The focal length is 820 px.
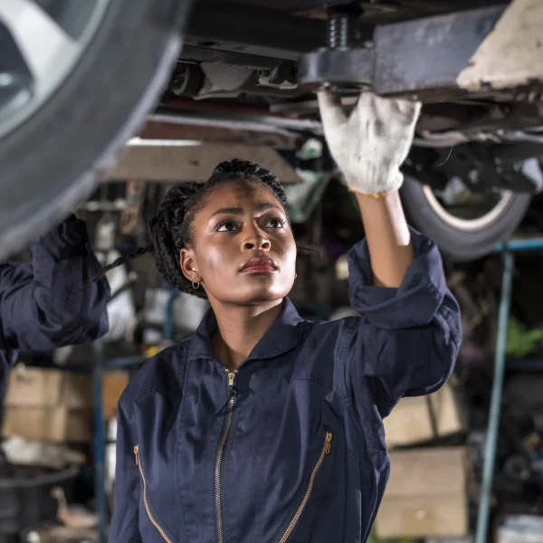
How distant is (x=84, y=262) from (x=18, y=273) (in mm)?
170

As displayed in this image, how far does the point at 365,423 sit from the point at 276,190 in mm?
470

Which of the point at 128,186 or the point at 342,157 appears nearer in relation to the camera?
the point at 342,157

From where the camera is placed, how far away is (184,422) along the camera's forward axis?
132 cm

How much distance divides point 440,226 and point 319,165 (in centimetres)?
44

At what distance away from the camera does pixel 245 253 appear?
130 cm

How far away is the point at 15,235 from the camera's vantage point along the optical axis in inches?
27.5

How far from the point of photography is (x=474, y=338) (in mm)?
4070

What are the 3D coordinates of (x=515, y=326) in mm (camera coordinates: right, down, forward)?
(1185, 266, 3982)

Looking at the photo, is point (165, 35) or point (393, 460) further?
point (393, 460)

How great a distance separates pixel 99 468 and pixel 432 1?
3129 mm

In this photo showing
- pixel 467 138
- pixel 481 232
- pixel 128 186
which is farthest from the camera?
pixel 128 186

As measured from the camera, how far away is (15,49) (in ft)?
2.38

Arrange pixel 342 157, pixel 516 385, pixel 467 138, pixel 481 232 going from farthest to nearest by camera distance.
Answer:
pixel 516 385, pixel 481 232, pixel 467 138, pixel 342 157

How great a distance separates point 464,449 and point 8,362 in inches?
97.5

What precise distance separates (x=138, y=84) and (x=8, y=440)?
138 inches

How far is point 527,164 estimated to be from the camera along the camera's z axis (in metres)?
2.41

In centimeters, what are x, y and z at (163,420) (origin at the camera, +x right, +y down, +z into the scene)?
(-18, 24, 134)

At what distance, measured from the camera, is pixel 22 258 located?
3.08 meters

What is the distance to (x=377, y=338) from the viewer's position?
1137mm

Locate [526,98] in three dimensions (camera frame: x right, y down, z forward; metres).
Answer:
(0.28, -0.19, 0.91)

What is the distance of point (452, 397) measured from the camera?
370cm

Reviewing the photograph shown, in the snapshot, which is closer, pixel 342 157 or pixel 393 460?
pixel 342 157
